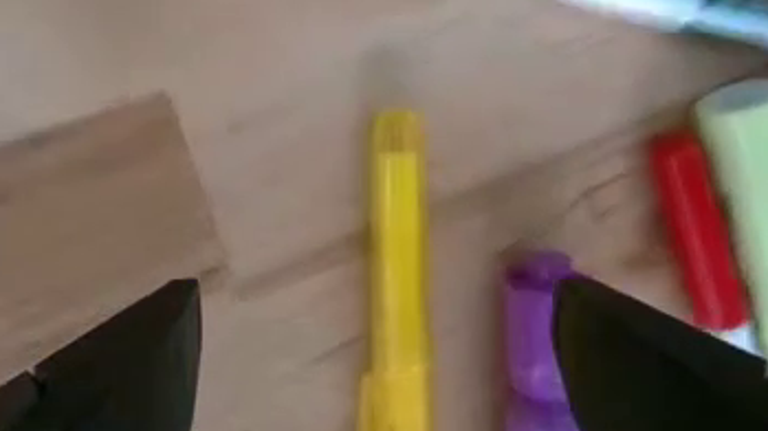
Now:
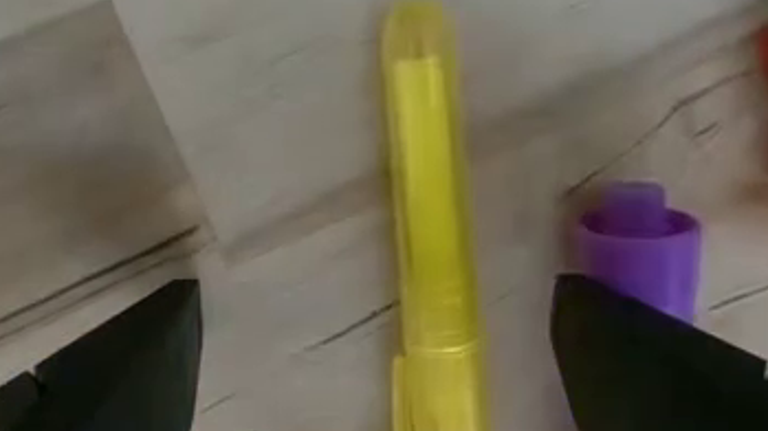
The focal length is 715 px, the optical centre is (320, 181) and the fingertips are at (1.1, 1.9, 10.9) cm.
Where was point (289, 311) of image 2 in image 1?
[284, 338]
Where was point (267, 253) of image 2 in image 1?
[269, 294]
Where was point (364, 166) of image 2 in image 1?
[349, 229]
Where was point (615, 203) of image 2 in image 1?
[533, 265]
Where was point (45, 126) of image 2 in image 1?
[107, 187]
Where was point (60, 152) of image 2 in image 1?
[117, 208]
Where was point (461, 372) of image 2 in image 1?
[416, 390]
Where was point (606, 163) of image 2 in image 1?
[528, 235]
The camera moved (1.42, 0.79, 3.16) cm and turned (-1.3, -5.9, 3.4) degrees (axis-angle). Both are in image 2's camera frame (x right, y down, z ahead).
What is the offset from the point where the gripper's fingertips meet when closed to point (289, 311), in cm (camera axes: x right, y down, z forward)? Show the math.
In image 1: (284, 338)
Lens distortion: small
Without the rotation = (284, 338) rotated by (1.3, 5.9, -3.4) degrees = (367, 321)
Disparity in x = 367 - 289 = 78 px
Pixels from centre = 367 - 320 = 47 px
Depth = (focal length * move right - pixels from centre * move ahead) / disparity = (715 * 1.42 - 47 * 3.16) / 78 = (1015.3 - 148.52) / 78 = 866.78 / 78 = 11.1 cm
Right of the camera = (x - centre x) * depth / focal length = (289 - 320) * 11.1 / 715 = -0.5 cm
Down from the camera = (y - centre y) * depth / focal length = (311 - 181) * 11.1 / 715 = 2.0 cm
Offset = (right, down, depth) - fingertips = (-0.5, 2.0, 11.1) - (1.1, 1.9, 10.9) = (-1.6, 0.1, 0.2) cm
Would the fingertips close on that exact spot? yes
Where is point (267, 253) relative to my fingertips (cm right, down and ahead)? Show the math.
In image 1: (269, 294)
Lens distortion: small
Without the rotation = (269, 294) rotated by (1.3, 5.9, -3.4) degrees = (349, 278)
Disparity in x = 349 - 267 = 82 px
Pixels from centre = 349 - 320 = 29 px
Depth = (focal length * move right - pixels from centre * move ahead) / disparity = (715 * 1.42 - 29 * 3.16) / 82 = (1015.3 - 91.64) / 82 = 923.66 / 82 = 11.3 cm
Right of the camera = (x - centre x) * depth / focal length = (267 - 320) * 11.3 / 715 = -0.8 cm
Down from the camera = (y - centre y) * depth / focal length = (253 - 181) * 11.3 / 715 = 1.1 cm
Offset = (right, down, depth) - fingertips = (-0.8, 1.1, 11.3) - (1.1, 1.9, 10.9) = (-1.9, -0.8, 0.4) cm
Would the fingertips close on that exact spot? maybe
